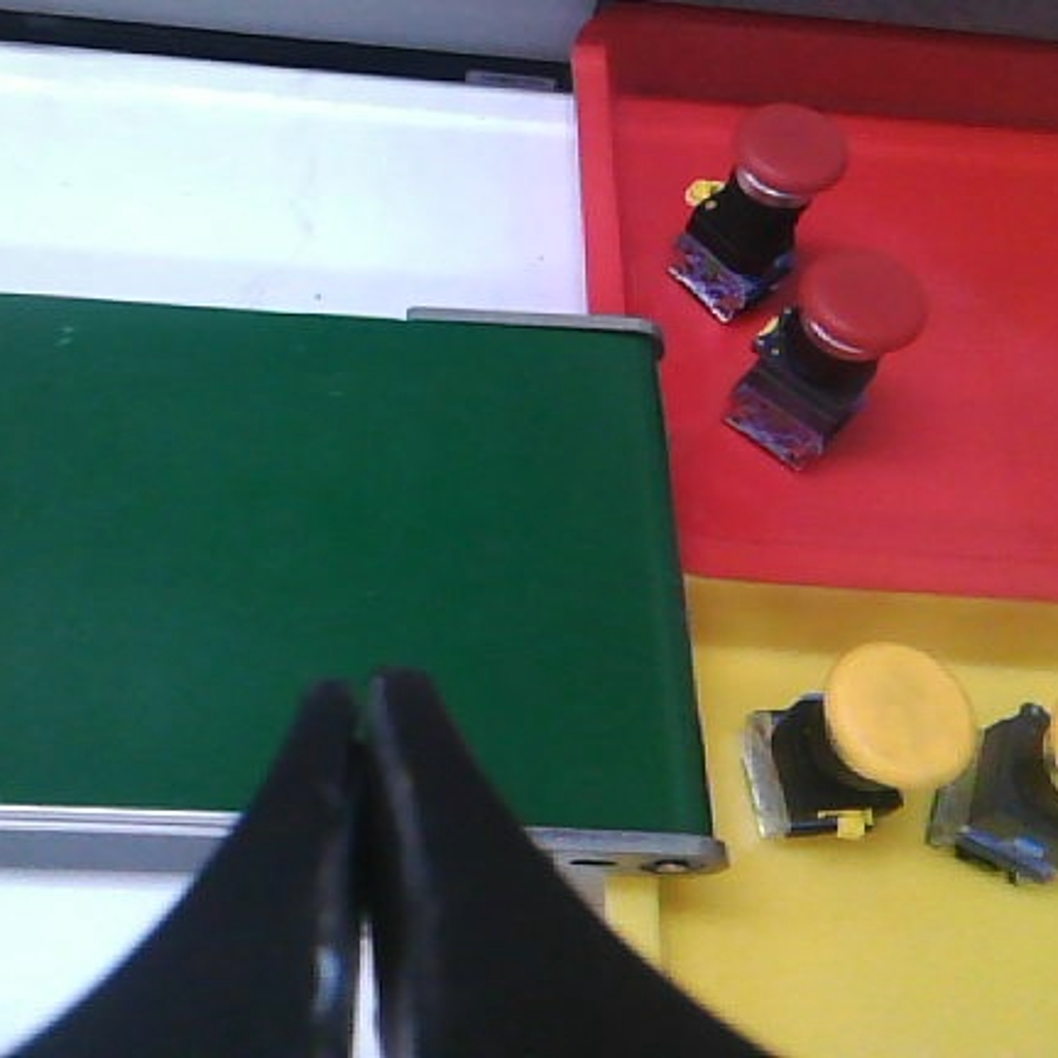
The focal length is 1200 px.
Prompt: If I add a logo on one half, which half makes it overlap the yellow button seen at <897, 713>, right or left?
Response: right

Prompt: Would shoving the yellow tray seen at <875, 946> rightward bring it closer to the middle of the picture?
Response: no

